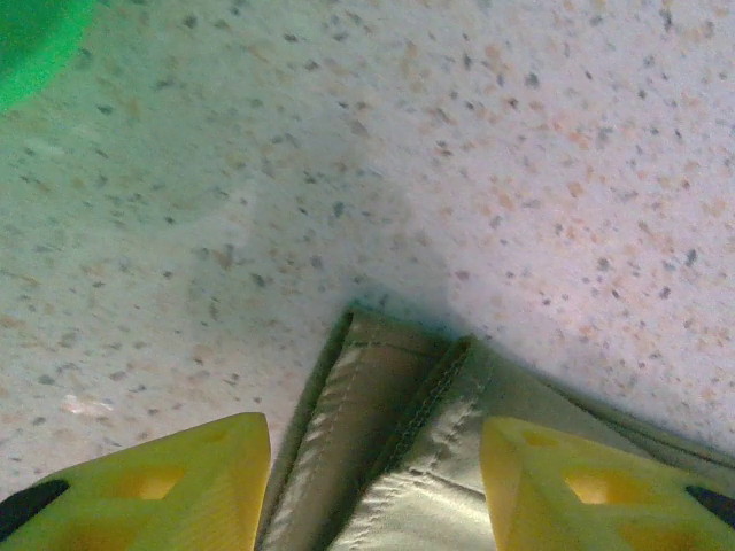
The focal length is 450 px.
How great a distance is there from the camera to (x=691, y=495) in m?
0.060

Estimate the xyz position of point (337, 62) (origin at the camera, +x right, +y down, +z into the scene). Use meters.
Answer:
(-0.007, -0.047, 0.099)

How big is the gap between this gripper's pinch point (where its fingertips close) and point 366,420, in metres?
0.028

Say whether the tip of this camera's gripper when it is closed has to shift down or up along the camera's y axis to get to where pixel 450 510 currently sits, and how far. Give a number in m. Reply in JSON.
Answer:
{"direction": "down", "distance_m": 0.032}

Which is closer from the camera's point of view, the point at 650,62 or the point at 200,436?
the point at 200,436

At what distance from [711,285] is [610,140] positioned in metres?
0.054

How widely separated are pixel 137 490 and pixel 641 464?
0.079m

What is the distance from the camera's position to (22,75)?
8.3 centimetres

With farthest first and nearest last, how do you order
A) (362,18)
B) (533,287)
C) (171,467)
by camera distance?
1. (533,287)
2. (362,18)
3. (171,467)

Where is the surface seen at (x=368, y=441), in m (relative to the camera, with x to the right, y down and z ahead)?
(0.000, 0.046, 0.122)

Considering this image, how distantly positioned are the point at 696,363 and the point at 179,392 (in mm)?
147

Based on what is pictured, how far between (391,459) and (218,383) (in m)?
0.050

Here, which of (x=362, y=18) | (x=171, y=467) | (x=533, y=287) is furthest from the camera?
(x=533, y=287)

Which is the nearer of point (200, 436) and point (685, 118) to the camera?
point (200, 436)

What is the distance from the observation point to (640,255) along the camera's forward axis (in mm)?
121

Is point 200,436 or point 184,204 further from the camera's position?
point 184,204

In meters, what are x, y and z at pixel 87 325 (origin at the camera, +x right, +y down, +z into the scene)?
(-0.066, 0.012, 0.105)

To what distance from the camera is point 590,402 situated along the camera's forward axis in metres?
0.130

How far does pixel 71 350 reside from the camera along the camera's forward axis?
0.348 feet

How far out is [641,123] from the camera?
11.2 cm

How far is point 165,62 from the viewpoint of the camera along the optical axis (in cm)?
9.4

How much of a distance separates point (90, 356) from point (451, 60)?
0.363 ft

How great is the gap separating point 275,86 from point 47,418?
0.319ft

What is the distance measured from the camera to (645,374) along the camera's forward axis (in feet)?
0.429

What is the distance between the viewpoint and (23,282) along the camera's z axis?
0.331 feet

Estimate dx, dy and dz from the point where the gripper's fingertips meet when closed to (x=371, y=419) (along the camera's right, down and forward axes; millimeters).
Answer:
(0, 5, 28)

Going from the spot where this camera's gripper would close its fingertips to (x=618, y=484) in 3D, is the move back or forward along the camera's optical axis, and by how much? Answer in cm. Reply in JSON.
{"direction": "back", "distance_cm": 2.5}
